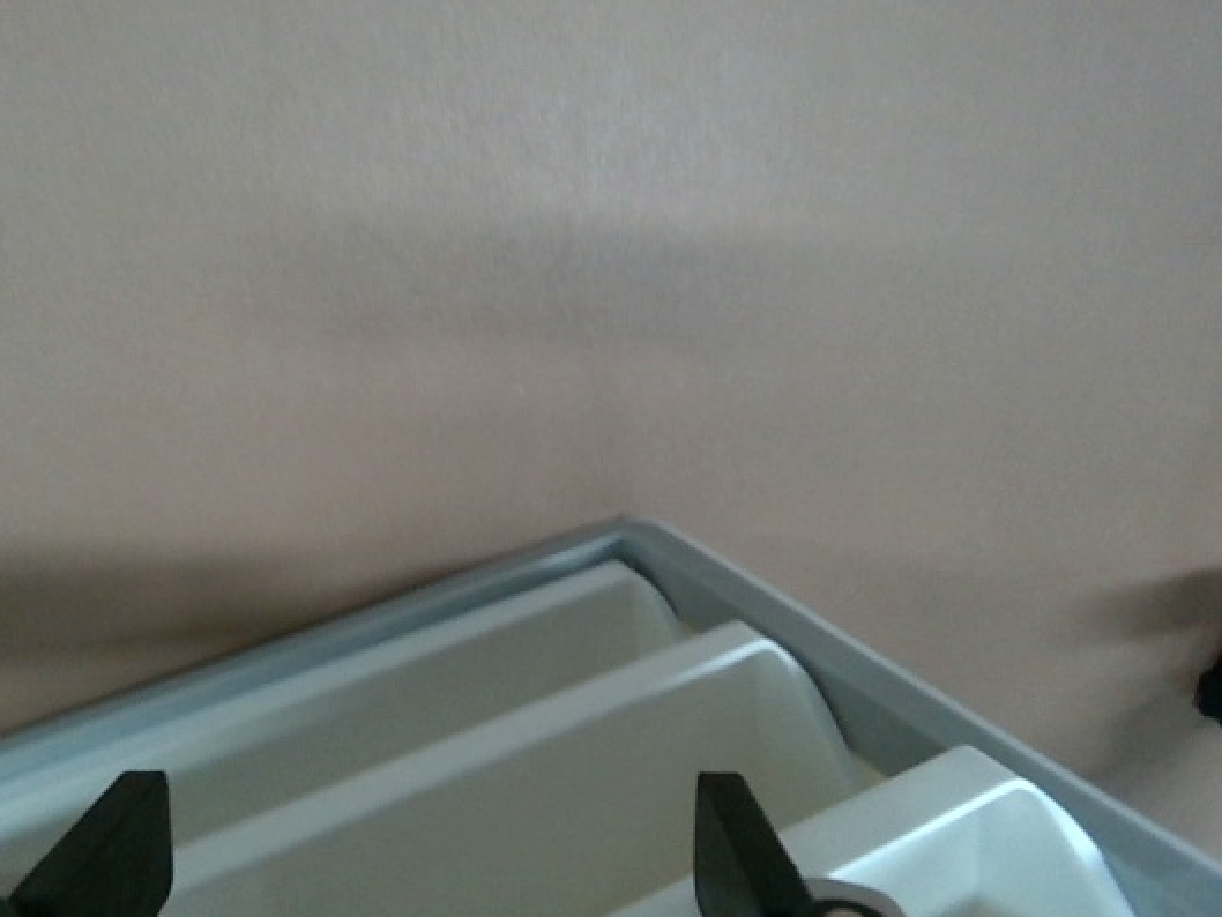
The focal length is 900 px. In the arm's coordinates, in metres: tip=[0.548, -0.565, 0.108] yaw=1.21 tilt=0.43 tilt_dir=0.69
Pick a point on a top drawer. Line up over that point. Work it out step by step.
Top drawer: at (507, 731)
Going straight down, the gripper lands at: (311, 594)
Gap right in the image ≈ 0.027 m
Gap up in the image ≈ -0.005 m
Image right, in the arm's axes = (cos(yaw), sin(yaw)) = (cos(1.21), sin(1.21)) = (0.353, 0.936)
Image up, in the arm's axes = (-sin(yaw), cos(yaw)) = (-0.936, 0.353)
Move = gap right * image right + gap up * image up = 0.027 * (0.353, 0.936) + (-0.005) * (-0.936, 0.353) = (0.014, 0.024) m
Target = tip + move = (0.548, -0.565) + (0.014, 0.024) = (0.562, -0.541) m
Distance to move = sqrt(0.014^2 + 0.024^2) = 0.028 m
Lined up before the move (within 0.02 m)? 0.028 >= 0.02, so no
